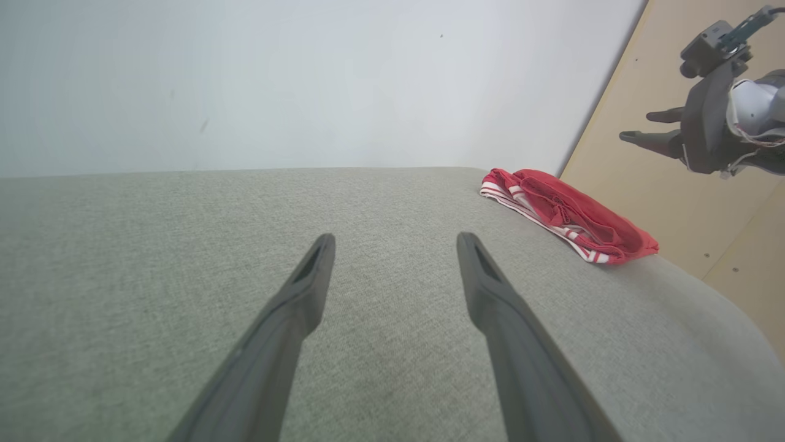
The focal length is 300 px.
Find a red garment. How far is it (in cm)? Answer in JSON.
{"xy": [601, 234], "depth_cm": 29.7}
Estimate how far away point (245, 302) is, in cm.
13.4
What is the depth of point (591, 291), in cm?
23.7
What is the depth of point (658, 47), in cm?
87.0
